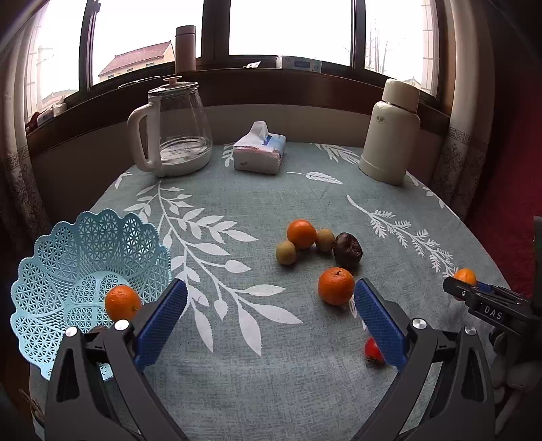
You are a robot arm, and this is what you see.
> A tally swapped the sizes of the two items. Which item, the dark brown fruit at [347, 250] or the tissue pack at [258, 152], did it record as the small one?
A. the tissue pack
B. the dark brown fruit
A
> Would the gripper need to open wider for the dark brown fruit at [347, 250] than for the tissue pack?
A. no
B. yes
A
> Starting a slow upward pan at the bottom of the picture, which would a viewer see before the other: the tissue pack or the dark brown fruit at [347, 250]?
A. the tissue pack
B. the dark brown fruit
B
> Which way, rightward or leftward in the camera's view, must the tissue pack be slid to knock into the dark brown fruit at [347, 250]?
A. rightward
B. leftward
A
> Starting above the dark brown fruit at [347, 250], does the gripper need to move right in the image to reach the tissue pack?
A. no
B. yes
A
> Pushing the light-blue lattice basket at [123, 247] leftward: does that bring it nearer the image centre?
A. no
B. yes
A
